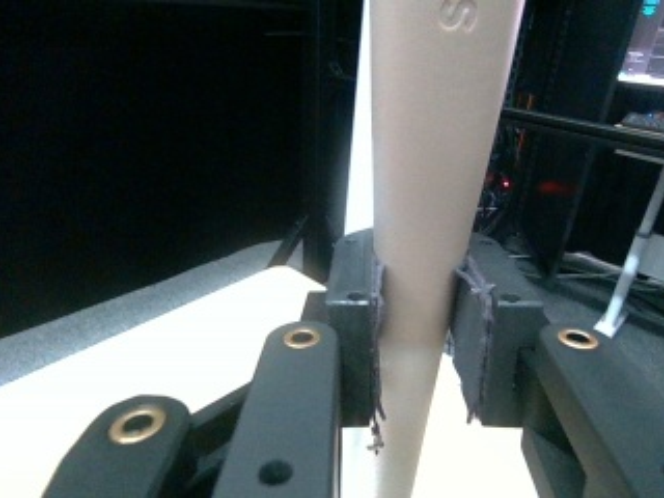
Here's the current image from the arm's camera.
Operator: What's the z-distance of the point at (256,113) from the camera?
Robot: 5.2 ft
Operator: Work out how far the point at (513,214) is from the camera's viewpoint.
Robot: 6.4 ft
Operator: How far apart, point to point, are the handle at pixel (418,196) and the point at (513,214)?
Robot: 6.7 ft
Operator: Does the point at (594,63) lie farther from the camera than the handle at pixel (418,196)?
Robot: Yep
